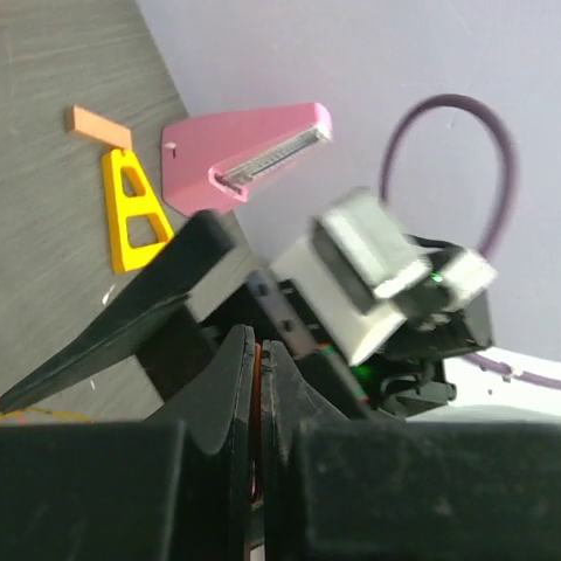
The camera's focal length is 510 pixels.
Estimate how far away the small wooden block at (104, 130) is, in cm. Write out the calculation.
Actual size ≈ 7.3 cm
Edge pixels: (67, 116), (131, 141)
Size in pixels = √((131 - 67)² + (141 - 116)²) = 69 px
Distance = focal length × actual size / size in pixels = 510 × 7.3 / 69 = 54.0 cm
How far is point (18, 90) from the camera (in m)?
0.450
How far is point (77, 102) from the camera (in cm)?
51.0
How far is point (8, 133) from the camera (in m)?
0.433
